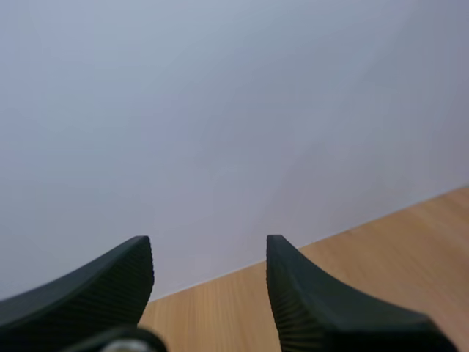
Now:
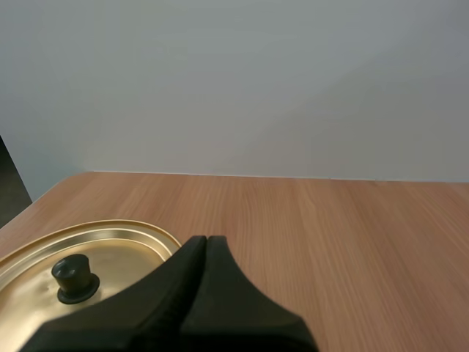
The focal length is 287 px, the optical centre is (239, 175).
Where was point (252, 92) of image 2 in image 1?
[253, 181]
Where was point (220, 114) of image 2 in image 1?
[232, 206]
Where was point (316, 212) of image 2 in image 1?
[347, 267]
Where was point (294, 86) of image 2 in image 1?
[288, 164]
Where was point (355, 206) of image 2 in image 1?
[379, 248]
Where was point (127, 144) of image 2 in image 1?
[161, 254]
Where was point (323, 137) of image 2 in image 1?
[329, 191]
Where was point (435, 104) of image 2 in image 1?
[420, 131]
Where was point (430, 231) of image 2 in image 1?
[454, 257]
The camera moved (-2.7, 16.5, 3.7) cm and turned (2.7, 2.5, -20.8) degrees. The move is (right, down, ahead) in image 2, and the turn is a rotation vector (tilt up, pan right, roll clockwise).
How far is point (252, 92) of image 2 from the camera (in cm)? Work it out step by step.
Match in image 1: (253, 181)
Lens distortion: small
Without the rotation = (253, 181) rotated by (-2.7, -2.5, 20.8) degrees = (235, 197)
Parallax in y = 197 - 92 = 105 px
Pixels from centre = 197 - 175 = 22 px
Depth = (focal length × move down - pixels from centre × move ahead) / parallax = (287 × 16.5 - 22 × 3.7) / 105 = (4735.5 - 81.4) / 105 = 4654.1 / 105 = 44.3 cm
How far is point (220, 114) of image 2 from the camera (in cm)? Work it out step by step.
Match in image 1: (232, 206)
Lens distortion: small
Without the rotation = (232, 206) rotated by (-2.7, -2.5, 20.8) degrees = (207, 213)
Parallax in y = 213 - 114 = 99 px
Pixels from centre = 213 - 175 = 38 px
Depth = (focal length × move down - pixels from centre × move ahead) / parallax = (287 × 16.5 - 38 × 3.7) / 99 = (4735.5 - 140.6) / 99 = 4594.9 / 99 = 46.4 cm
